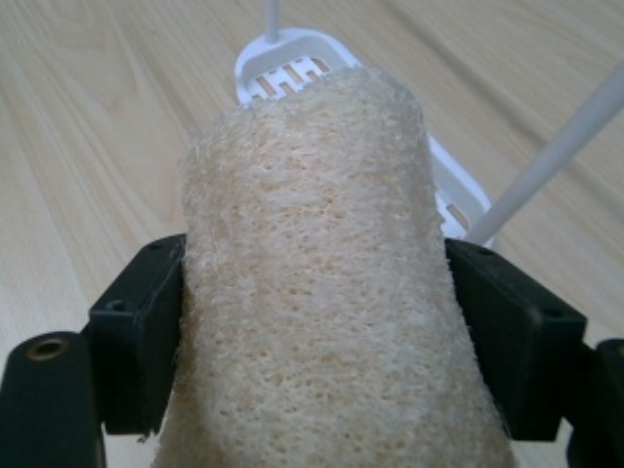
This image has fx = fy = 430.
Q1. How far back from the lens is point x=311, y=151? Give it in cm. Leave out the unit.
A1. 7.9

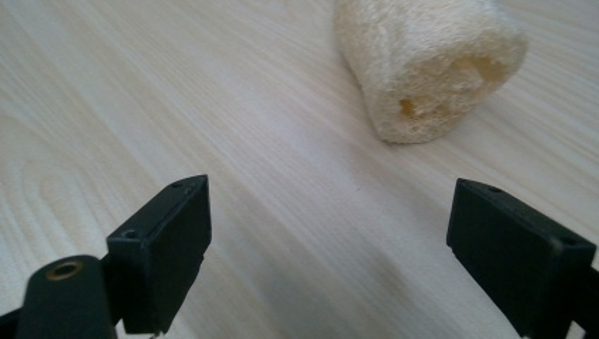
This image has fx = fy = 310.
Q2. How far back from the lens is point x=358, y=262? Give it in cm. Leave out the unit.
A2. 12.6

